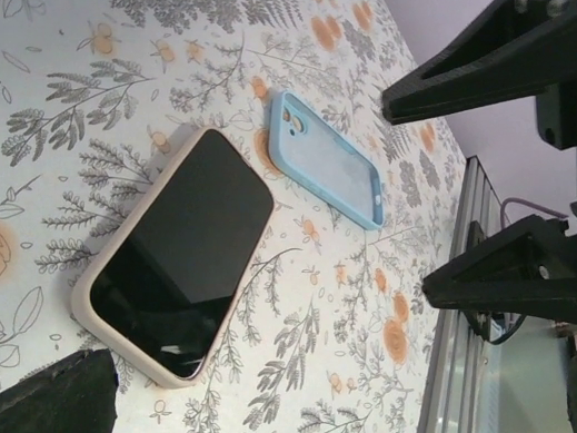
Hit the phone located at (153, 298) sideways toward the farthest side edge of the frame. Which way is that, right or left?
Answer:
Right
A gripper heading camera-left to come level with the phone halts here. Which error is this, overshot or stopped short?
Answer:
Stopped short
